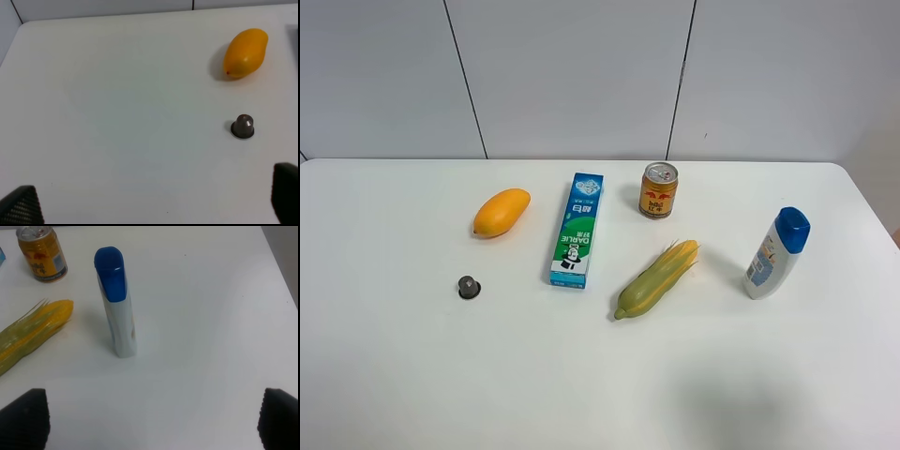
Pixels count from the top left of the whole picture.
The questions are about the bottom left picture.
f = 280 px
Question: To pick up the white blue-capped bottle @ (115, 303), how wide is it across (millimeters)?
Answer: Something like 31 millimeters.

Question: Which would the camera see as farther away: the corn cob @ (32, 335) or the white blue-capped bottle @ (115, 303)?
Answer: Farther: the corn cob

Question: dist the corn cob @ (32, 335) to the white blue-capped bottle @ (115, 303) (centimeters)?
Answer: 16.8 centimeters

